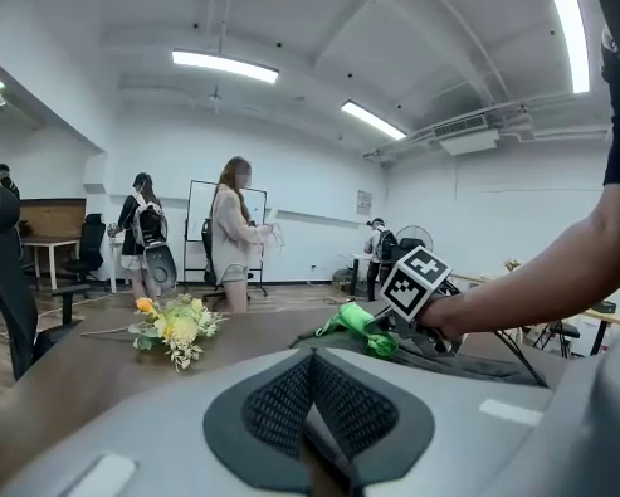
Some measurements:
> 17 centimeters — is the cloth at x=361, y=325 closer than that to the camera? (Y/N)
N.
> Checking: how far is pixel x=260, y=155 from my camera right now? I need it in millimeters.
3107 millimeters.
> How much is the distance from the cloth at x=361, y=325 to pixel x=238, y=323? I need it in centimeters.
33.4 centimeters.
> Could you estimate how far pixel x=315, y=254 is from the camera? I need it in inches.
150.9 inches.
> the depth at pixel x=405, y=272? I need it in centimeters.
24.7 centimeters.
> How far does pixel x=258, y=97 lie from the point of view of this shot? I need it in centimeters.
254.4 centimeters.
